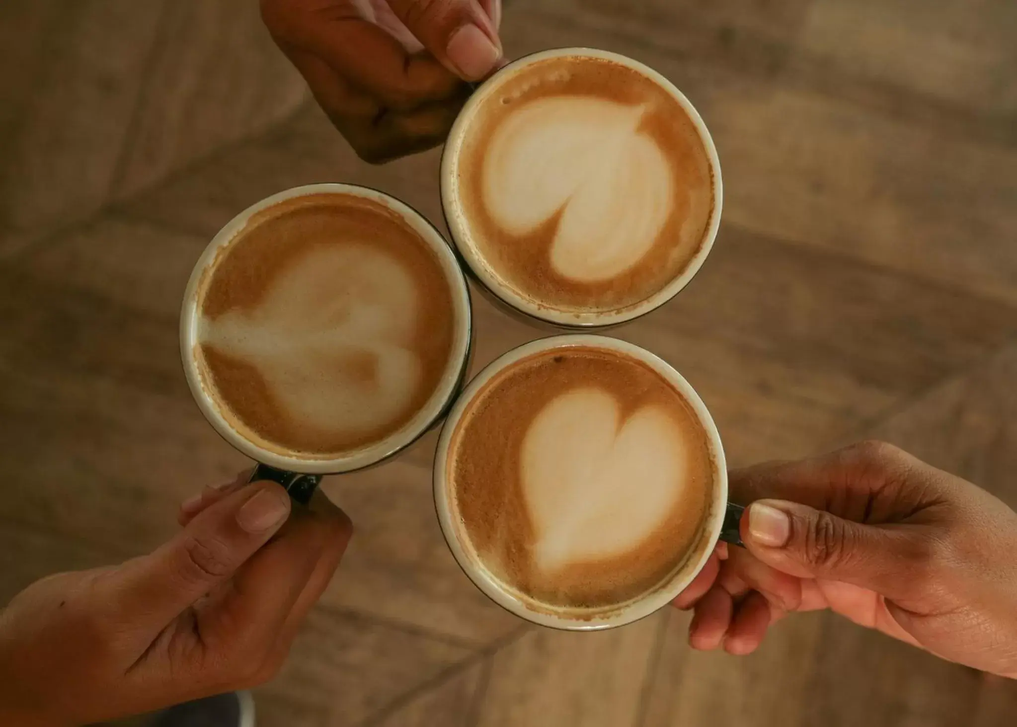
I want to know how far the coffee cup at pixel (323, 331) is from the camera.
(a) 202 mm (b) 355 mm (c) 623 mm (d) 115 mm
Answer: b
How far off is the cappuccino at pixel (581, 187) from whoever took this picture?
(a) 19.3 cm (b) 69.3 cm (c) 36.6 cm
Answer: c
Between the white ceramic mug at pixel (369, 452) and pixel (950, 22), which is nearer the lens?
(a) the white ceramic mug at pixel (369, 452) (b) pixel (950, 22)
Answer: a
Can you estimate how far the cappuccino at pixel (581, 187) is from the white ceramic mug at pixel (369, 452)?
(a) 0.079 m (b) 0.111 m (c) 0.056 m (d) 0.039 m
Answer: b
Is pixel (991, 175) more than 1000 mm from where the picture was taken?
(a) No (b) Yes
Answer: a
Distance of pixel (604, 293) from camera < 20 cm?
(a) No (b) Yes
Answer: a
